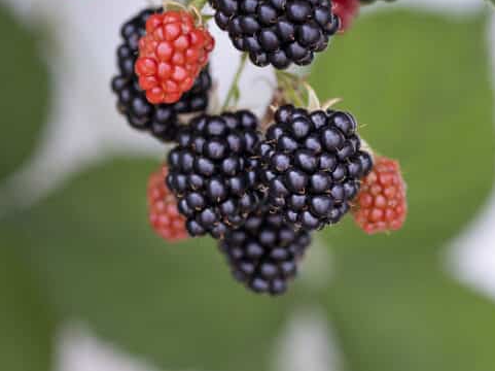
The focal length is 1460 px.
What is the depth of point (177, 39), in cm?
26.1
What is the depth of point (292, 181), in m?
0.257
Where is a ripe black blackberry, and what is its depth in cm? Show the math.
Position in the image: (136, 95)
Edges: (120, 28), (176, 135)
Apparent size = √((176 − 120)² + (135 − 28)²) = 121 px
Physical size ≈ 2.3 cm
Distance from the camera = focal length × physical size ÷ apparent size = 1460 × 2.3 ÷ 121 = 27.8 cm
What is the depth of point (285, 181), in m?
0.258
